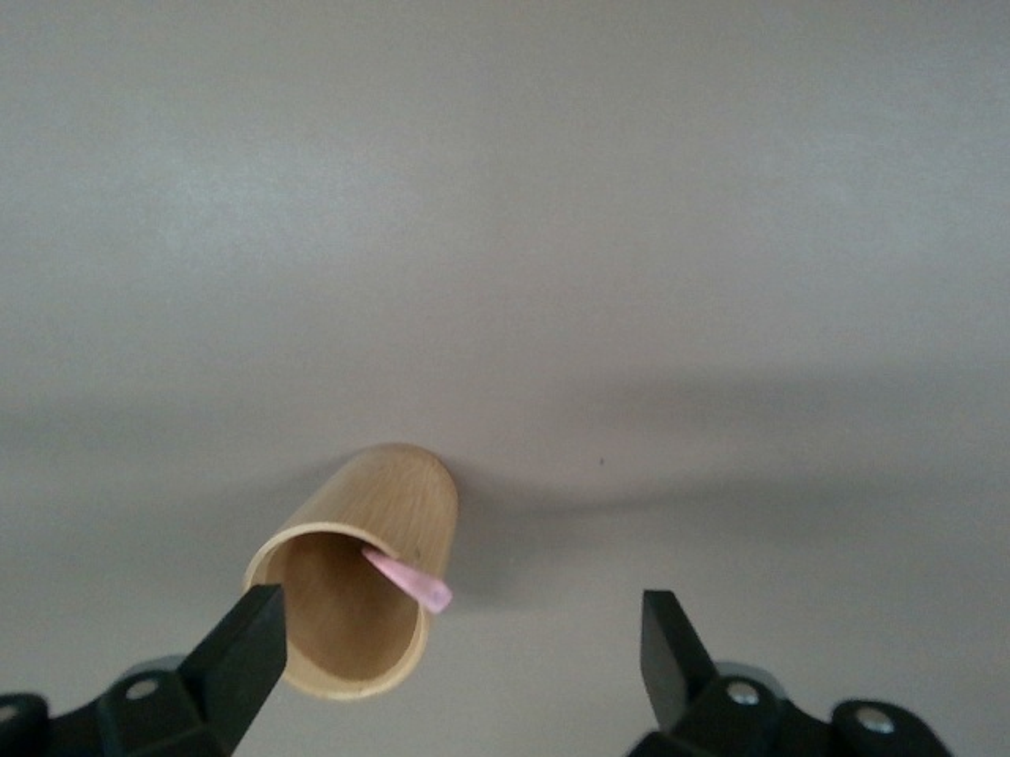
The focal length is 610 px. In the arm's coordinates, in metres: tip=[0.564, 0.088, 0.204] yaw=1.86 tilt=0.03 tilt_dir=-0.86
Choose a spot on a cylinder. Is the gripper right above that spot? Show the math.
Cylinder: at (355, 630)
Going straight down, the gripper lands at: (498, 433)
Offset right in the image ≈ -0.071 m
Offset up in the image ≈ -0.083 m
Image right, in the arm's axes = (cos(yaw), sin(yaw)) = (cos(1.86), sin(1.86)) = (-0.285, 0.958)
Image up, in the arm's axes = (-sin(yaw), cos(yaw)) = (-0.958, -0.285)
Move = offset right × image right + offset up × image up = -0.071 × (-0.285, 0.958) + (-0.083) × (-0.958, -0.285) = (0.100, -0.044) m
Goal = tip + move = (0.564, 0.088) + (0.100, -0.044) = (0.664, 0.044) m
Length of the move = √(0.100² + (-0.044)²) = 0.109 m
Lined up (within 0.02 m)? 0.109 ≥ 0.02, so no
